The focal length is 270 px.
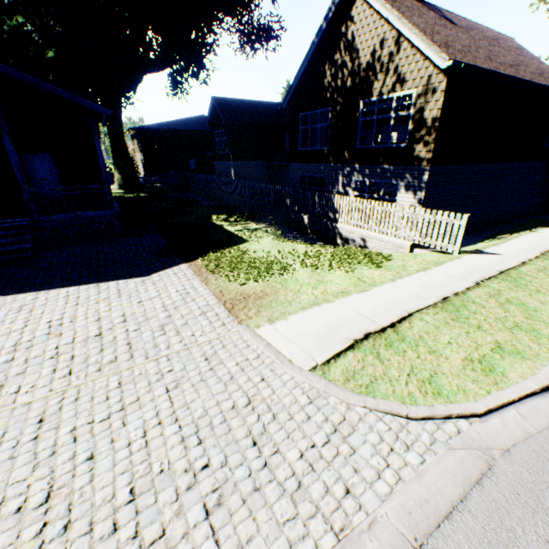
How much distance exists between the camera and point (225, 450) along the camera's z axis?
3014mm

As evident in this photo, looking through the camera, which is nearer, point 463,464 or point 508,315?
point 463,464

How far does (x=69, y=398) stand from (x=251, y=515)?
2.93 m

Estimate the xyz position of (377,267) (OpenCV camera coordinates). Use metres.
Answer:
(2.95, -0.21, 7.84)

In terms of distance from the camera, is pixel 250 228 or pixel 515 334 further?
pixel 250 228

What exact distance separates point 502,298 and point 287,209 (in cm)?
1194

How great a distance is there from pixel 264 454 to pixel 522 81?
1745 cm

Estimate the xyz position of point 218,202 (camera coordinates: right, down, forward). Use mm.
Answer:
(-5242, -6682, 25609)

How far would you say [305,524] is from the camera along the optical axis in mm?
2408

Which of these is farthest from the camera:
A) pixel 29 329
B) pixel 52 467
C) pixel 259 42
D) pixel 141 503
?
pixel 259 42

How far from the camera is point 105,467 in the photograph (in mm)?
2854

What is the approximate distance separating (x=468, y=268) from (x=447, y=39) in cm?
1005

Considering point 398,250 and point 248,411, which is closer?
point 248,411

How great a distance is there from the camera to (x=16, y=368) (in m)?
4.31

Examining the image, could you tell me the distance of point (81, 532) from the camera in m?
2.36

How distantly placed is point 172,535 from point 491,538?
2.71 metres

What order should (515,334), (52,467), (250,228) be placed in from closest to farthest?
(52,467), (515,334), (250,228)

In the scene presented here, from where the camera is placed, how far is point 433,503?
2564mm

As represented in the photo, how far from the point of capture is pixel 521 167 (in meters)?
15.6

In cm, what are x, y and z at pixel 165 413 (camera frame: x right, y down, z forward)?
(-138, 175, 346)

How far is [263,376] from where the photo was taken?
4020 mm

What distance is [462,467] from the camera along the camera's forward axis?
2848mm

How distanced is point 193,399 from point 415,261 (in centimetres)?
748
